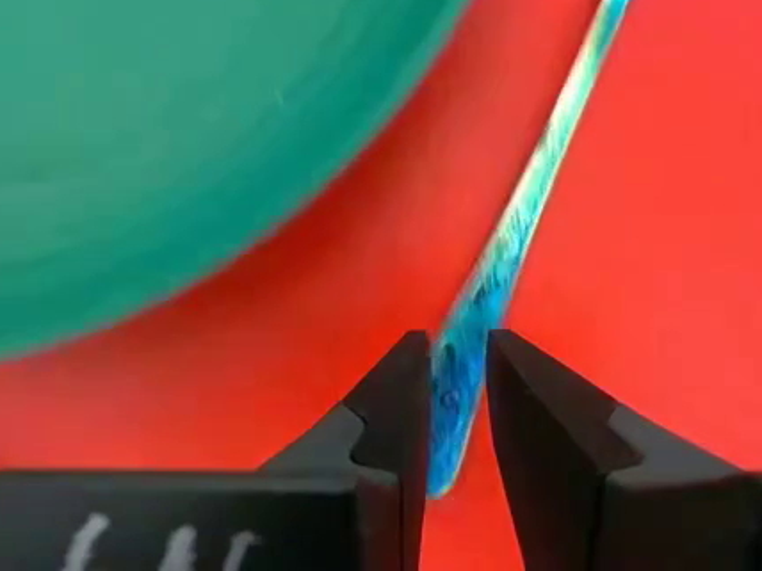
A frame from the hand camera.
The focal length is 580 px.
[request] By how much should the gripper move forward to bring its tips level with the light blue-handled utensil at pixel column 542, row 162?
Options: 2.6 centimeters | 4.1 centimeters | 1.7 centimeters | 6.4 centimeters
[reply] 4.1 centimeters
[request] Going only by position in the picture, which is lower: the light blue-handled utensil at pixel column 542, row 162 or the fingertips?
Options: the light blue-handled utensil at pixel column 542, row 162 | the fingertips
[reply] the fingertips
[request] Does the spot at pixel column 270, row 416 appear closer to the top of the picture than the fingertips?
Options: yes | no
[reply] no
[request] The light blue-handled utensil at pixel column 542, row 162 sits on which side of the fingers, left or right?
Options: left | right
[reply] right
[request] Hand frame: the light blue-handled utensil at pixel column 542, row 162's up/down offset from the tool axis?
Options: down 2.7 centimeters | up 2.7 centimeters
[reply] up 2.7 centimeters
